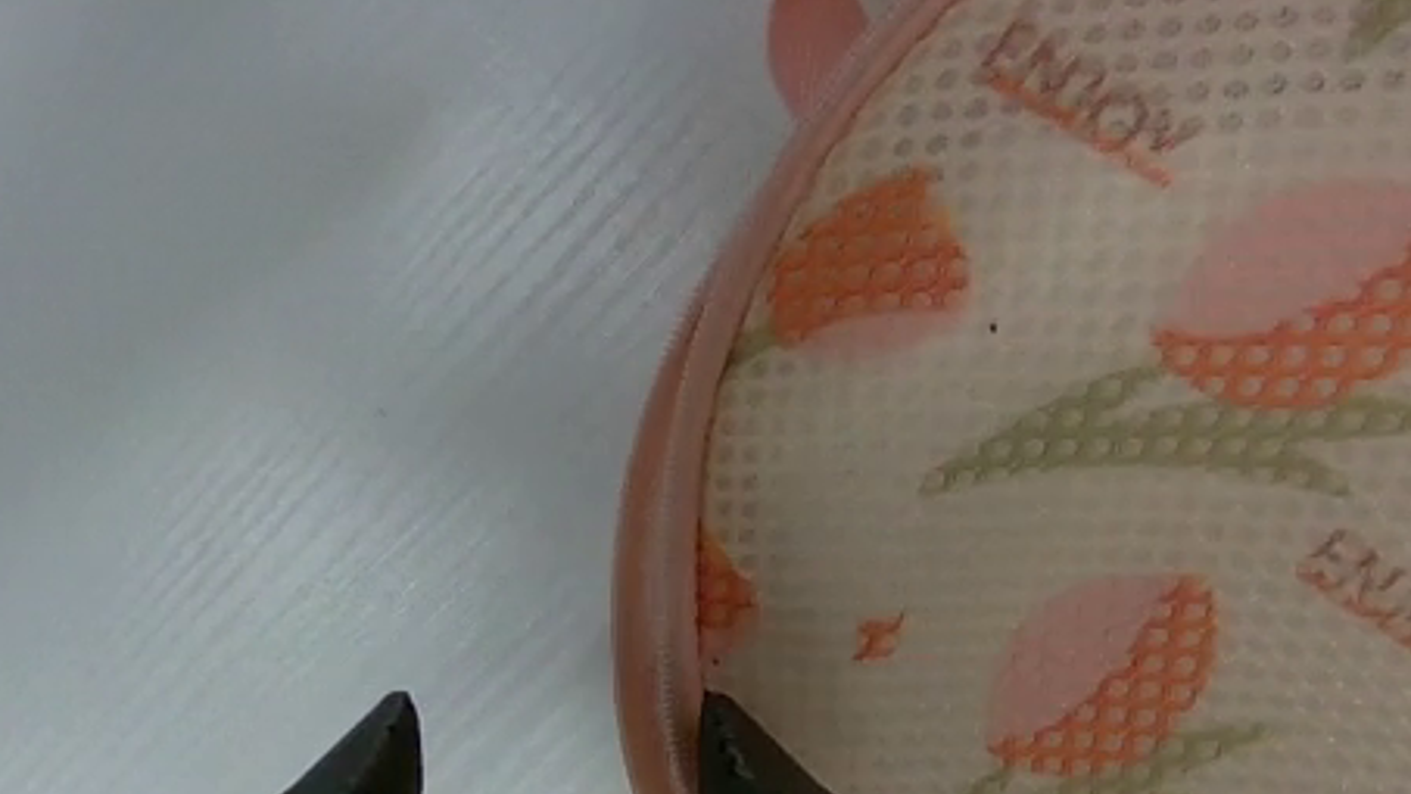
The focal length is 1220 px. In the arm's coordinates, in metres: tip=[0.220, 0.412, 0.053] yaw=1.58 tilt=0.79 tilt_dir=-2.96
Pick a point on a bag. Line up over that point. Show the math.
Bag: pixel (1138, 431)
Spot straight below the gripper: (601, 668)
Error right in the image ≈ 0.064 m
Error up in the image ≈ 0.035 m
Image right, in the arm's axes = (cos(yaw), sin(yaw)) = (cos(1.58), sin(1.58)) = (-0.009, 1.000)
Image up, in the arm's axes = (-sin(yaw), cos(yaw)) = (-1.000, -0.009)
Move = error right * image right + error up * image up = 0.064 * (-0.009, 1.000) + 0.035 * (-1.000, -0.009) = (-0.036, 0.064) m
Goal = tip + move = (0.220, 0.412) + (-0.036, 0.064) = (0.184, 0.476) m
Length of the move = sqrt((-0.036)^2 + 0.064^2) = 0.073 m
Lined up to begin with (within 0.02 m)? 0.073 >= 0.02, so no
